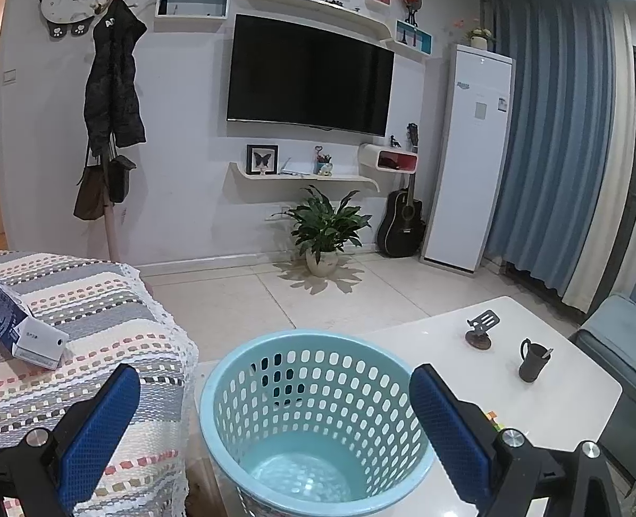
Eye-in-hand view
The 3D distance between the spot at column 154, row 65 and the spot at column 104, row 173 comes to 0.67 m.
The z-distance from the camera to the spot at column 104, row 173 is 1.21 m.
Looking through the camera, the spot at column 126, row 115 is about 1.08 m away.
The spot at column 214, row 110 has a depth from the camera of 1.62 m.
From where the picture was taken, the spot at column 379, row 99 is about 2.03 m away.
The image puts the spot at column 428, row 191 at a depth of 2.65 m.
The camera sees the spot at column 466, row 62 at a depth of 1.93 m.
In this image, the depth of the spot at column 154, row 65 is roughly 1.35 m.
